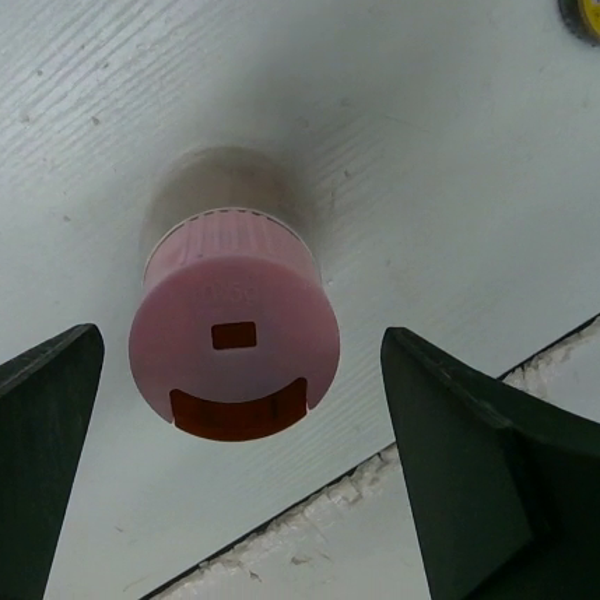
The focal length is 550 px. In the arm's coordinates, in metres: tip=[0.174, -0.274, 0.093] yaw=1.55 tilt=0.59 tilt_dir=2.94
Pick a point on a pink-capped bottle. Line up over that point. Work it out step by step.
Pink-capped bottle: at (234, 350)
Going straight down, the gripper lands at: (241, 335)
Offset right in the image ~ -0.004 m
Offset up in the image ~ 0.011 m (measured parallel to the ground, though from here the point appears below the landing spot)
Image right, in the arm's axes = (cos(yaw), sin(yaw)) = (cos(1.55), sin(1.55)) = (0.021, 1.000)
Image up, in the arm's axes = (-sin(yaw), cos(yaw)) = (-1.000, 0.021)
Move = offset right * image right + offset up * image up = -0.004 * (0.021, 1.000) + 0.011 * (-1.000, 0.021) = (-0.011, -0.004) m
Goal = tip + move = (0.174, -0.274) + (-0.011, -0.004) = (0.163, -0.278) m
Length of the move = sqrt((-0.011)**2 + (-0.004)**2) = 0.012 m
Lined up before moving (within 0.02 m)? 0.012 < 0.02, so yes
